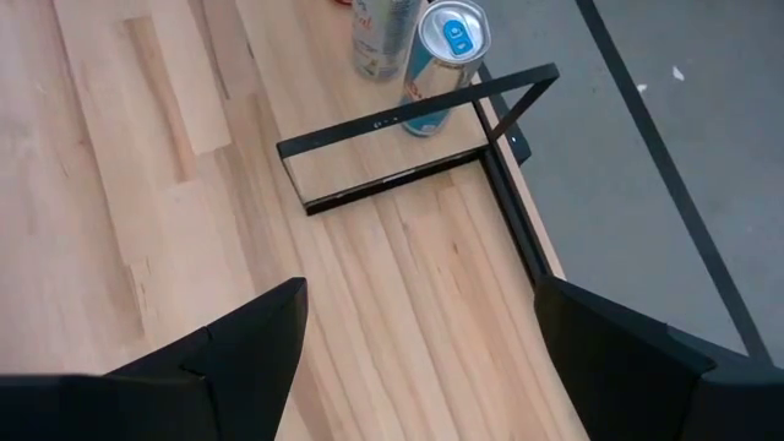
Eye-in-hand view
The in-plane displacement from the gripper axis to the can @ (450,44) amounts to 3.2 cm to the right and 7.5 cm up.
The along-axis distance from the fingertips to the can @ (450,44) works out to 20.3 cm.
